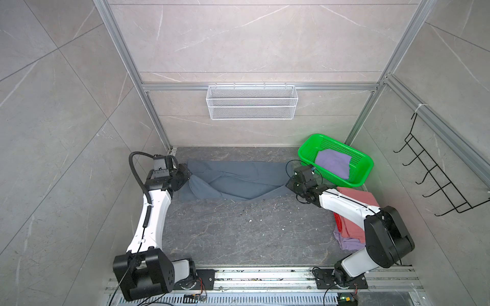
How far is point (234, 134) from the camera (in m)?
1.183
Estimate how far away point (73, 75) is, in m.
0.598
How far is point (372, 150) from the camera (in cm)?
102.9
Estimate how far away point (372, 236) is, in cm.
45.9
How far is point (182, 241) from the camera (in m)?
0.863
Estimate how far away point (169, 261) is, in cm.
45.1
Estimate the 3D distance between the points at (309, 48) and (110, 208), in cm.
108.0
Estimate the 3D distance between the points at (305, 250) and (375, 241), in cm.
42.0
